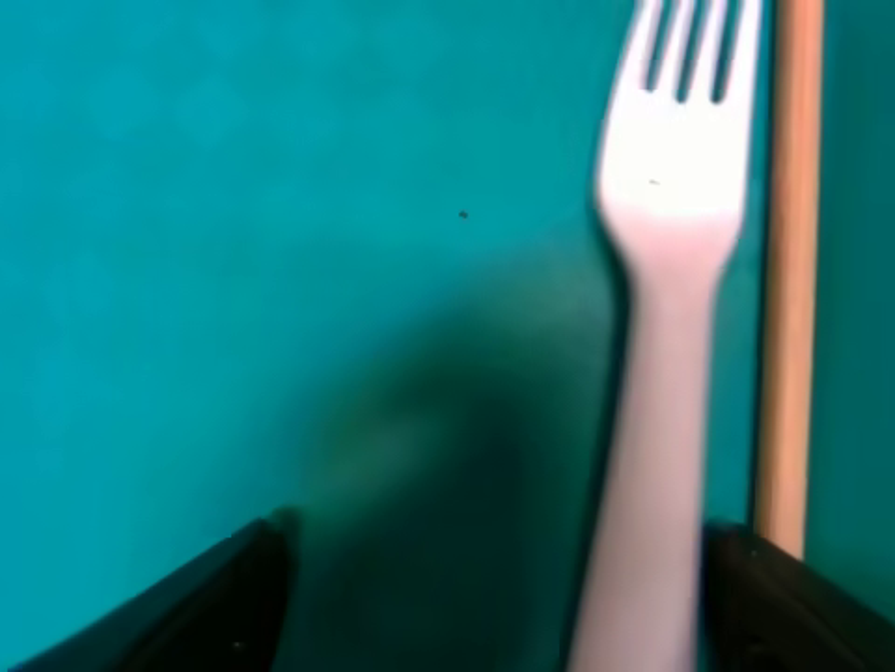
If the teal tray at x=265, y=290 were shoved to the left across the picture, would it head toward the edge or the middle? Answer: the edge
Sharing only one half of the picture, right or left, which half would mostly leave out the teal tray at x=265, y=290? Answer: right
